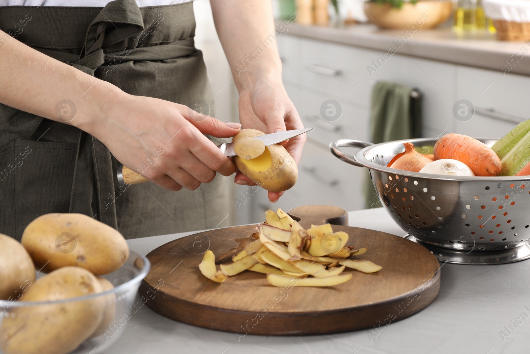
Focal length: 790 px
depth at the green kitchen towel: 1.717 metres
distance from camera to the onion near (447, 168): 0.796 metres
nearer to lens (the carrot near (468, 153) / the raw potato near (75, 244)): the raw potato
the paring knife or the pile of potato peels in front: the pile of potato peels
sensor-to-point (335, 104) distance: 2.010 metres
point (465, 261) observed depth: 0.805 metres
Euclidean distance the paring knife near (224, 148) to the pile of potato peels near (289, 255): 0.180 metres
